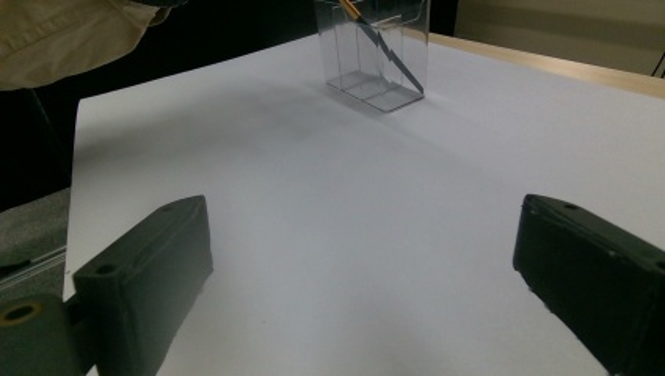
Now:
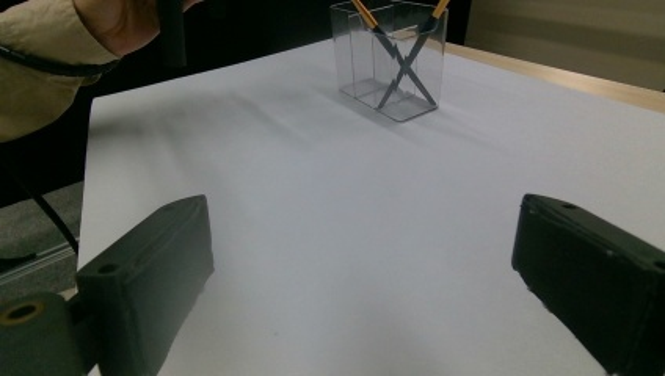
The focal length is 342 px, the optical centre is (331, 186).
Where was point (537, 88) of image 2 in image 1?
[522, 75]
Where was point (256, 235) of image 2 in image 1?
[247, 229]
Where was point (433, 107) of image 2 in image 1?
[420, 96]
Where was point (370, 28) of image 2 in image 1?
[354, 19]
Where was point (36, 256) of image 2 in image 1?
[31, 262]
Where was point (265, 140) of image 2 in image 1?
[255, 135]
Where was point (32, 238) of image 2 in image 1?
[26, 245]
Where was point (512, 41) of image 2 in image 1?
[500, 31]
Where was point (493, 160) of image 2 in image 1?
[479, 147]
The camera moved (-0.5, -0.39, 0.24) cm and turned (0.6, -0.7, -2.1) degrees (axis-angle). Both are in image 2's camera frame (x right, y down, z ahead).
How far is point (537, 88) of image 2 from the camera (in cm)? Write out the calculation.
In image 1: (522, 75)
Lens distortion: small
With the camera's turn undone = (522, 75) rotated by (-0.6, 0.7, 2.1) degrees = (531, 85)
Disparity in x = 531 - 537 = -6 px, too small to triangulate
Estimated depth ≈ 38.8 cm
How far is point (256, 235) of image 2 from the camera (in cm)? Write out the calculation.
In image 1: (247, 229)
Lens distortion: small
With the camera's turn undone = (247, 229) rotated by (-0.6, 0.7, 2.1) degrees = (250, 229)
Disparity in x = 250 - 256 = -6 px, too small to triangulate
Estimated depth ≈ 24.9 cm
